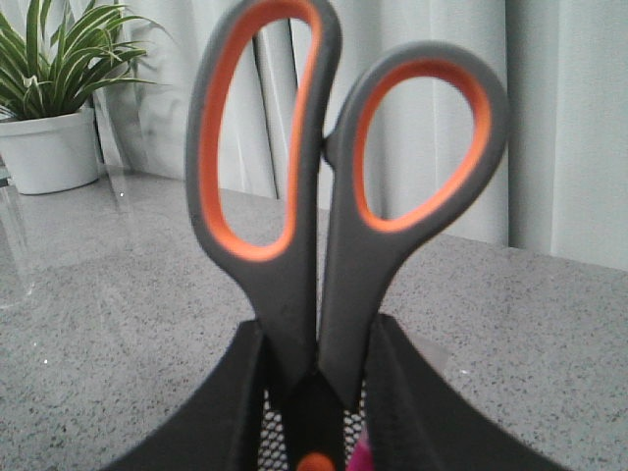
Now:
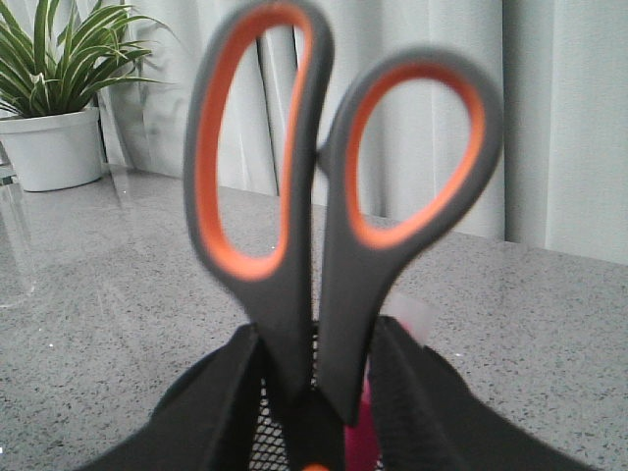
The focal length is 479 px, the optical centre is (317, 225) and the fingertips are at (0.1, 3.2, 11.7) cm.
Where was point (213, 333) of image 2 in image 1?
[212, 348]
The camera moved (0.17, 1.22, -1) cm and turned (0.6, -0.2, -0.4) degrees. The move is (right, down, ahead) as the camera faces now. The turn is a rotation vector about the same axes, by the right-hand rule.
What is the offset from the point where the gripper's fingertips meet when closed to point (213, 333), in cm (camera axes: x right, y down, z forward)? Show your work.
Same point in image 1: (212, 348)
Lens distortion: small
Without the rotation = (212, 348) rotated by (-0.6, 0.2, 0.4) degrees = (213, 353)
Parallax in y = 353 - 333 = 20 px
Pixels from centre = 353 - 225 = 128 px
Depth = (focal length × move down - pixels from centre × move ahead) / parallax = (479 × 1.22 - 128 × (-1)) / 20 = (584.38 - (-128)) / 20 = 712.38 / 20 = 35.6 cm
Right of the camera = (x - centre x) × depth / focal length = (213 - 317) × 35.6 / 479 = -7.7 cm
Down from the camera = (y - centre y) × depth / focal length = (333 - 225) × 35.6 / 479 = 8.0 cm
Offset = (right, down, depth) - fingertips = (-7.7, 8.0, 35.6) - (0.1, 3.2, 11.7) = (-7.8, 4.8, 23.9) cm
Would closing now pinch that exact spot? no
